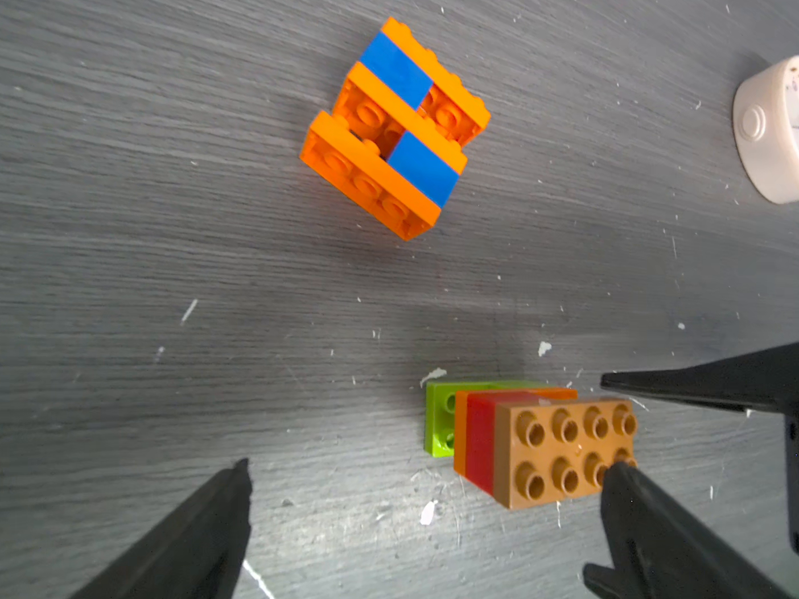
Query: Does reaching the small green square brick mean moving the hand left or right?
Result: The small green square brick? right.
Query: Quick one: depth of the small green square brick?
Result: Roughly 0.186 m.
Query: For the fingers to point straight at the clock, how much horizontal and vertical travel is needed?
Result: 0.329 m to the right and 0.054 m up to line up with the clock.
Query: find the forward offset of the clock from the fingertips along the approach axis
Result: It's 0.297 m.
